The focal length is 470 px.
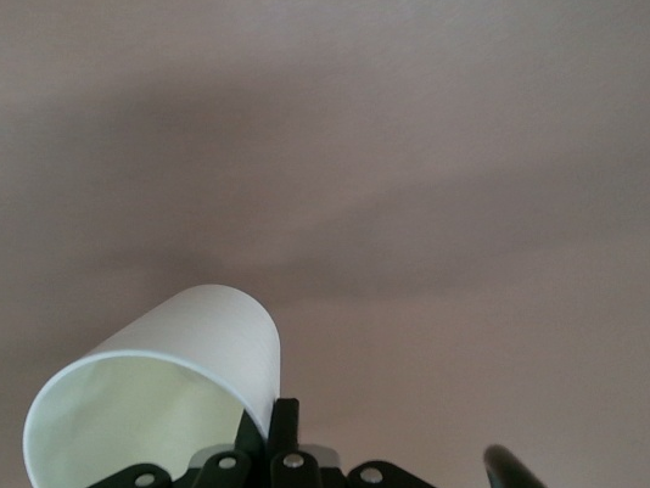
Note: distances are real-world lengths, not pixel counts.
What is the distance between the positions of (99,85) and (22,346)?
17.8 cm

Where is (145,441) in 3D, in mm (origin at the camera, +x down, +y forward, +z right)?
(73, 169, -66)

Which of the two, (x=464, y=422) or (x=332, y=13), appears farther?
(x=464, y=422)

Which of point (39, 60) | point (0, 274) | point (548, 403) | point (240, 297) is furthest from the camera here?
point (548, 403)

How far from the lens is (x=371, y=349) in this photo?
12.21 inches

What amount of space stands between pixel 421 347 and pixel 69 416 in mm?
223

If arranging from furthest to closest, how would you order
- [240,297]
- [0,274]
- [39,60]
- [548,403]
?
[548,403], [0,274], [39,60], [240,297]

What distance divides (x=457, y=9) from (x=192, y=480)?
0.776 feet

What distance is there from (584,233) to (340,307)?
153 mm

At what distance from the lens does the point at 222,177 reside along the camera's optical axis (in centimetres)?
26.2

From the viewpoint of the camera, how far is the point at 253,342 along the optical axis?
0.16m

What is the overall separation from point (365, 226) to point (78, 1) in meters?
0.19

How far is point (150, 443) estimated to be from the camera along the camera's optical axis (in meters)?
0.17

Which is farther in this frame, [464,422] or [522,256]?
[464,422]

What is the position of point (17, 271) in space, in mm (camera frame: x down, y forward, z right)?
(17, 276, -188)

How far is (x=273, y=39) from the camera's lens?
0.24 m

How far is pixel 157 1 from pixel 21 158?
115 millimetres

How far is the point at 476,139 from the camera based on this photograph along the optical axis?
0.26 meters

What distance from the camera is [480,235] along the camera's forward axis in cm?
28.4

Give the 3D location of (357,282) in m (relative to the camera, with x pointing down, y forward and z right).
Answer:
(0.024, 0.292, 0.020)

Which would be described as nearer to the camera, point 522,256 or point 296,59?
point 296,59

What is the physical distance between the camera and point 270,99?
0.25 m

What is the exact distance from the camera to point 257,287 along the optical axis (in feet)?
0.95
